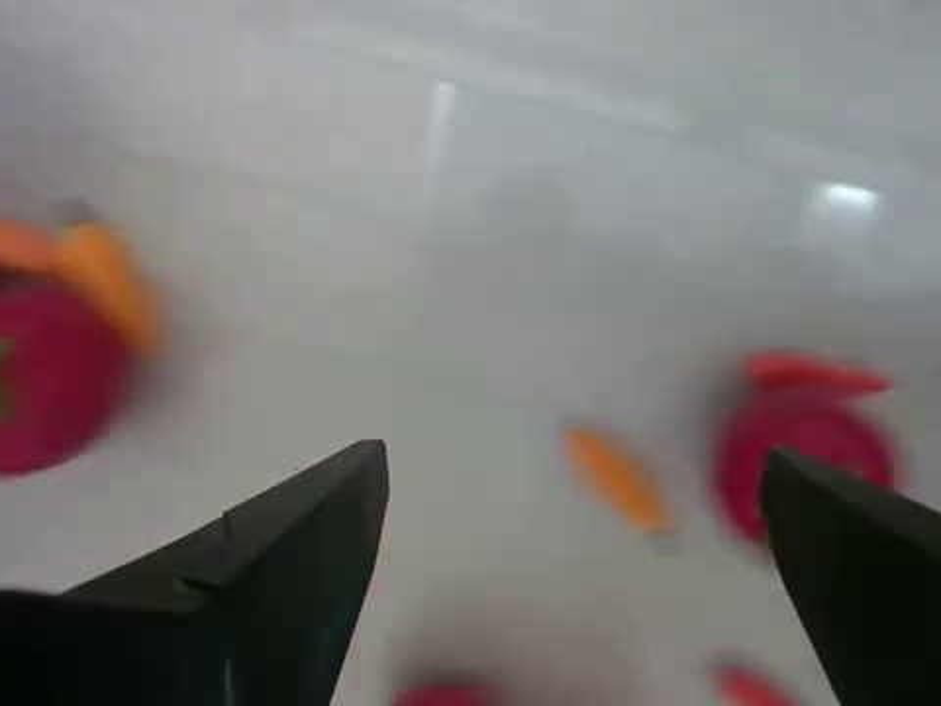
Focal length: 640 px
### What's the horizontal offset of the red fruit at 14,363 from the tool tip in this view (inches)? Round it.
left 7

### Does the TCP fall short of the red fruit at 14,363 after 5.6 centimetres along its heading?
Yes.

